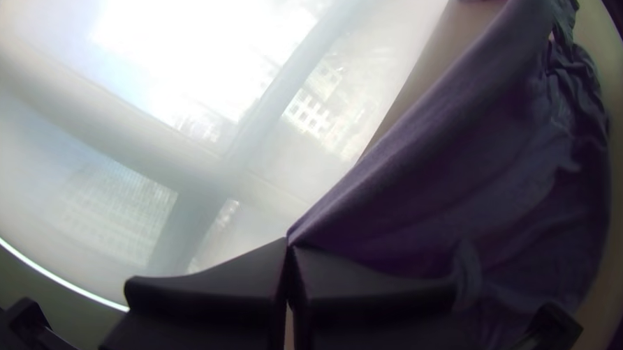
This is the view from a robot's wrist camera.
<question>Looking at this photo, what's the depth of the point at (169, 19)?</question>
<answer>Around 38 cm.</answer>
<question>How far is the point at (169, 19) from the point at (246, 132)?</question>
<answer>Around 34 cm.</answer>
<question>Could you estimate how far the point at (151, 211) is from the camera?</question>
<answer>Around 51 cm.</answer>
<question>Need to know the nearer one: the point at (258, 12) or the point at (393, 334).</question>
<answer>The point at (393, 334).</answer>
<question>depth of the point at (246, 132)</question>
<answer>Around 56 cm.</answer>
